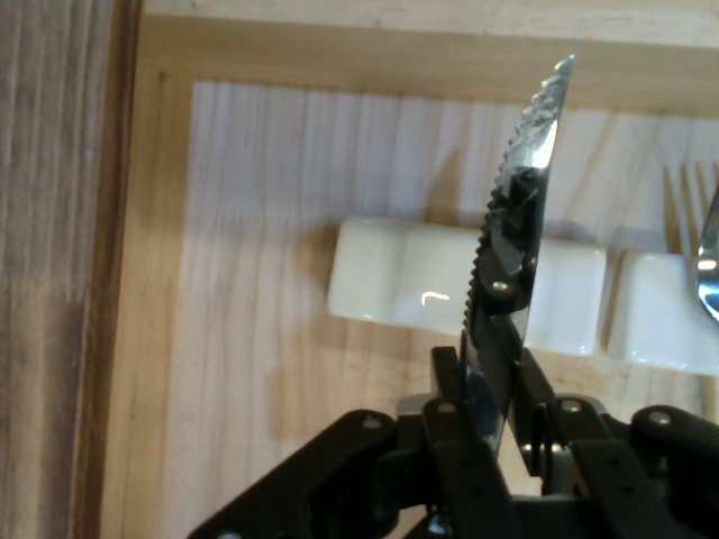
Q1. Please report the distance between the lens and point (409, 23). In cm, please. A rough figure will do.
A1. Approximately 20 centimeters.

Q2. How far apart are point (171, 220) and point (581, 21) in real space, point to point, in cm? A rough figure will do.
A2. Best guess: 20 centimeters.

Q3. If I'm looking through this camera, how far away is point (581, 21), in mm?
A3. Somewhere near 187 millimeters.

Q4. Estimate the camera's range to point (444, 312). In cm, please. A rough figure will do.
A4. Somewhere near 27 centimeters.

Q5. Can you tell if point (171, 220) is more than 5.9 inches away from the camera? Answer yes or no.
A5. Yes.

